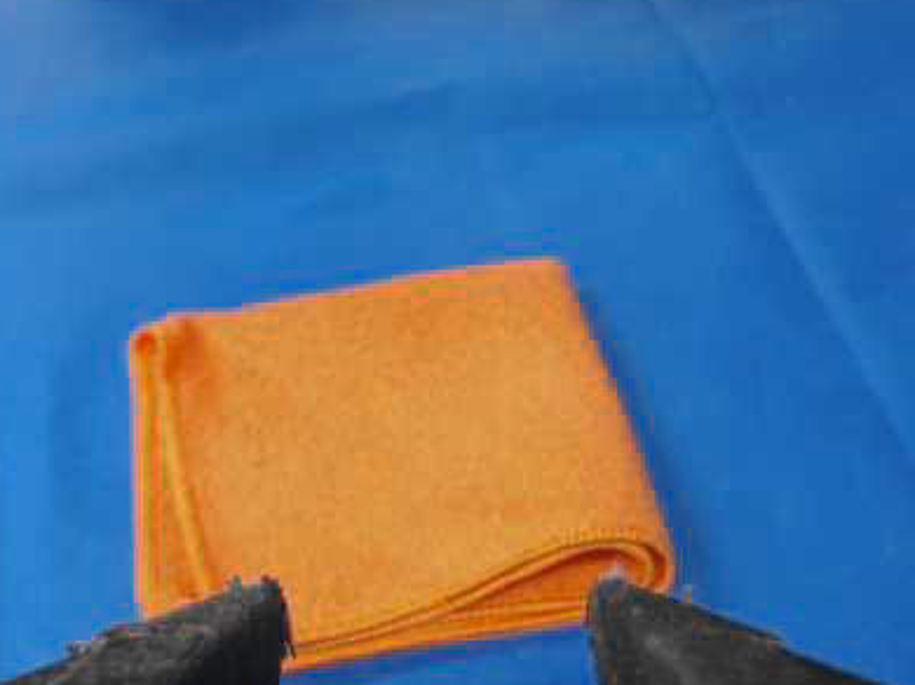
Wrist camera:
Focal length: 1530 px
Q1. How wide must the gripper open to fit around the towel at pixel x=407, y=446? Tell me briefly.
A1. About 5.8 in, judging by the image.

